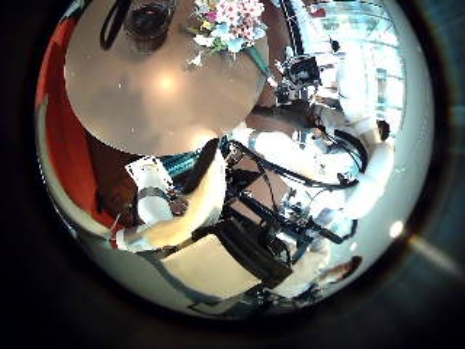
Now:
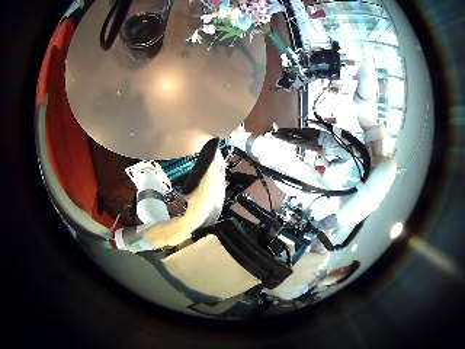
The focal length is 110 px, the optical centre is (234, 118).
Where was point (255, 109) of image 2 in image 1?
[256, 108]
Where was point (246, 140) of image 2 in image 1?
[248, 136]
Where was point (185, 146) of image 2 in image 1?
[186, 144]
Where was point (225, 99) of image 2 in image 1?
[228, 95]
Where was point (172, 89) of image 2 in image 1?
[174, 84]
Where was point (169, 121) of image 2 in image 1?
[171, 117]
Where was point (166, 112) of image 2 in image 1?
[168, 108]
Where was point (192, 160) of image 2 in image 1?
[193, 157]
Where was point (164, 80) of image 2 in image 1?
[166, 75]
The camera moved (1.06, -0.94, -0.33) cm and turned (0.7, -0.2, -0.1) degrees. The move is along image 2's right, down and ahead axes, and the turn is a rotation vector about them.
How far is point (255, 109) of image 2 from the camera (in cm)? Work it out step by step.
Match in image 1: (256, 108)
Lens distortion: small
With the camera's turn undone = (256, 108) rotated by (-0.7, 0.2, 0.1) degrees = (256, 109)
Shift in x = 256 - 255 = 1 px, too small to triangulate
Depth ≈ 172.8 cm
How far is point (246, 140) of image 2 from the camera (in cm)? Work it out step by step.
Match in image 1: (248, 136)
Lens distortion: small
With the camera's turn undone = (248, 136) rotated by (-0.7, 0.2, 0.1) degrees = (248, 137)
Shift in y = 137 - 140 = -3 px, too small to triangulate
Depth ≈ 47.9 cm
